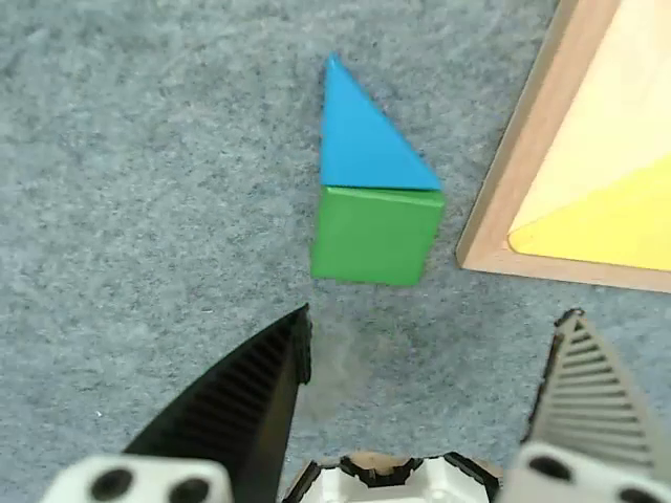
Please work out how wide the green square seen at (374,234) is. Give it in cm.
3.5
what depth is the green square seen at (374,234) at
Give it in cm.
14.0
